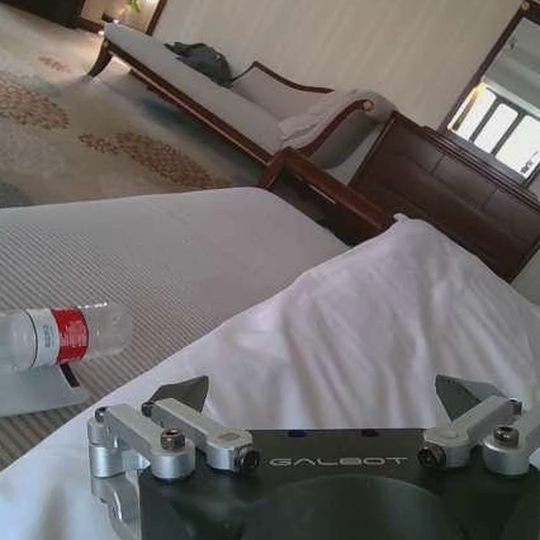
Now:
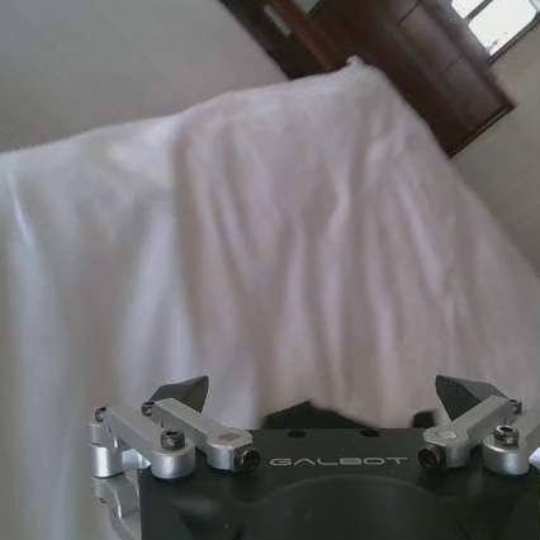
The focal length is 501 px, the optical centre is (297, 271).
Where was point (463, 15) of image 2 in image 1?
[488, 151]
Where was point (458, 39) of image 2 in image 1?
[490, 172]
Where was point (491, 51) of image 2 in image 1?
[524, 174]
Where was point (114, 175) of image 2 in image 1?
[250, 357]
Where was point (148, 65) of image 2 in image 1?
[235, 260]
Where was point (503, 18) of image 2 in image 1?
[528, 144]
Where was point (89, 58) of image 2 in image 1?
[192, 267]
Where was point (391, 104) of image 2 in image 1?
[442, 247]
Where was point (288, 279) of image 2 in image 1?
[390, 417]
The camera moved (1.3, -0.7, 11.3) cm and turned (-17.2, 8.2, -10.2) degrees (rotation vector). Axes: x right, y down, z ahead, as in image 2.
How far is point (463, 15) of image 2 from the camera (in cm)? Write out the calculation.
Match in image 1: (488, 151)
Lens distortion: small
Without the rotation = (488, 151) rotated by (17.2, -8.2, 10.2) degrees = (459, 19)
Shift in x = 459 - 463 = -4 px, too small to triangulate
Depth by eye: about 293.4 cm
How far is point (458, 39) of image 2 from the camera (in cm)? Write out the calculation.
Match in image 1: (490, 172)
Lens distortion: small
Without the rotation = (490, 172) rotated by (17.2, -8.2, 10.2) degrees = (455, 44)
Shift in y = 44 - 39 = 5 px, too small to triangulate
Depth by eye: about 261.4 cm
